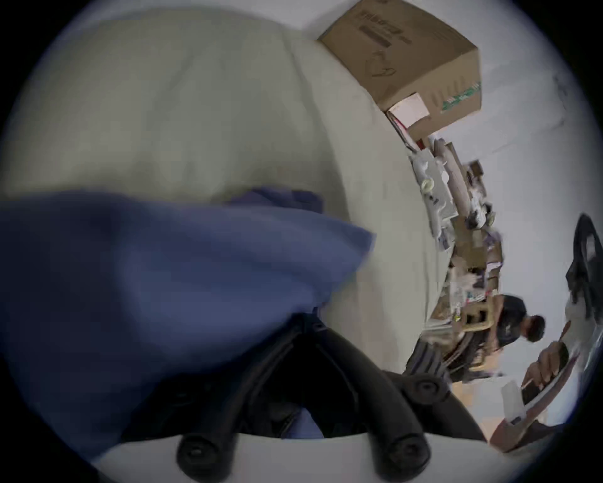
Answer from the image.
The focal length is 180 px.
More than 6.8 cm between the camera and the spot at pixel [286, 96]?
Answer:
yep
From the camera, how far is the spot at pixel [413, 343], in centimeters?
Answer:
19.2 cm
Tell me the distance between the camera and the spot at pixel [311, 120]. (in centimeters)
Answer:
14.0 cm
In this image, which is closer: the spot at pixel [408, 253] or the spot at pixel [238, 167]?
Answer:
the spot at pixel [238, 167]
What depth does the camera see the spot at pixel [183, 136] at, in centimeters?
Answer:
7.2 cm
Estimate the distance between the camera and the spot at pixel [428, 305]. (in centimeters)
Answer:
24.9 cm
